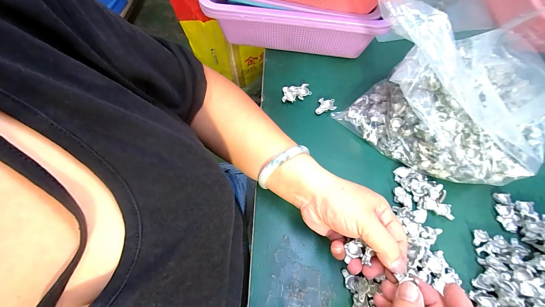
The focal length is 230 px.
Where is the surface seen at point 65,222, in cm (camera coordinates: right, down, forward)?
(-11.1, 3.7, 12.4)

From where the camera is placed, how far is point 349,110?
0.360 metres

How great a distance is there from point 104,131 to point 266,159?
0.144m

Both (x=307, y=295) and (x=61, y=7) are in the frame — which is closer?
(x=61, y=7)

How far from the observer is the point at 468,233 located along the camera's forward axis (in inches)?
11.60

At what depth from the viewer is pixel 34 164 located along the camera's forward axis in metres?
0.115

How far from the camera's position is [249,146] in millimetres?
252

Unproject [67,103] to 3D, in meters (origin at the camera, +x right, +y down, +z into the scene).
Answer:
(-0.110, -0.027, 0.124)

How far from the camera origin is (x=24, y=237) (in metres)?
0.112

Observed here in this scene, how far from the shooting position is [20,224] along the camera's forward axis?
11.2 centimetres

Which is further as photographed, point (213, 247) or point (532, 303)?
point (532, 303)

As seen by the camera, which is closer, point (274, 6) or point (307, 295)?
point (307, 295)

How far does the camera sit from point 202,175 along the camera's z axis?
187mm

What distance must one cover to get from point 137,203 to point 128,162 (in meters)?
0.026

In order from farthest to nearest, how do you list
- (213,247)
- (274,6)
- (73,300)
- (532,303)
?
(274,6), (532,303), (213,247), (73,300)

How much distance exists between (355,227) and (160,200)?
161mm

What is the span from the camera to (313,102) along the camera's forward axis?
37.3 cm

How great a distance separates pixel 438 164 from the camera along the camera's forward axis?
29.5 cm

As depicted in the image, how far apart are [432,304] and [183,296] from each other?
0.656 feet

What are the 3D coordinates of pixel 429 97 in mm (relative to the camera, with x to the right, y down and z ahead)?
(197, -70, 289)

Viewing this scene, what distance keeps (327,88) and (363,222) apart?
0.248 m

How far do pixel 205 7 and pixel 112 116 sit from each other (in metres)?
0.278

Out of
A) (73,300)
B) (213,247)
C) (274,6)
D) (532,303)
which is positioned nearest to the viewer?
(73,300)
